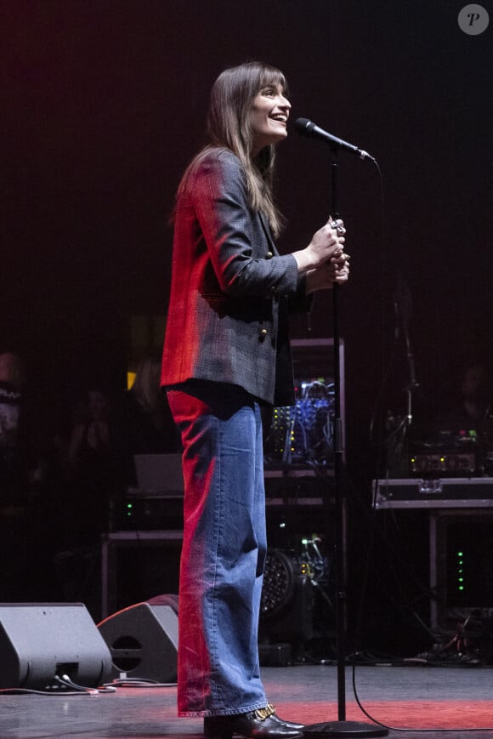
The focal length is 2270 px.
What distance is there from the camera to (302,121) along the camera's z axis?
5.23m

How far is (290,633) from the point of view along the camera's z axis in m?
10.9

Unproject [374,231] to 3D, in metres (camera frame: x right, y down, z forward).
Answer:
(0.71, -0.77, 12.69)

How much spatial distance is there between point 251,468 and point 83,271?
8242mm

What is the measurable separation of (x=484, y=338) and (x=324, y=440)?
4.61 ft

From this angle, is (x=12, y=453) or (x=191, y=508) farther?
(x=12, y=453)

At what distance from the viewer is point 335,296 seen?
194 inches

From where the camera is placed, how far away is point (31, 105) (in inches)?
500

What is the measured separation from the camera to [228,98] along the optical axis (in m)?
5.07

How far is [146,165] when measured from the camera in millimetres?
12883

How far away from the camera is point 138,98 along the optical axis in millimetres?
12719

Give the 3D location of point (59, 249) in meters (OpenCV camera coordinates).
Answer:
(-1.06, -0.68, 12.88)

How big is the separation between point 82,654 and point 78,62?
5.46 meters

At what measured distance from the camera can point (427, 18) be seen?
40.5 feet

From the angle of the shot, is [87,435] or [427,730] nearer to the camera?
[427,730]

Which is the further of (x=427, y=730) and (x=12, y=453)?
(x=12, y=453)

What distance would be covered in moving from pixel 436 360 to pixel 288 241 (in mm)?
1059

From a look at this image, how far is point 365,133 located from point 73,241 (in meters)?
1.78

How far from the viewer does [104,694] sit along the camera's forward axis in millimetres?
7551

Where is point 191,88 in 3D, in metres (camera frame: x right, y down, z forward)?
(-0.31, -1.56, 12.64)

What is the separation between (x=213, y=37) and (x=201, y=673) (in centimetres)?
815
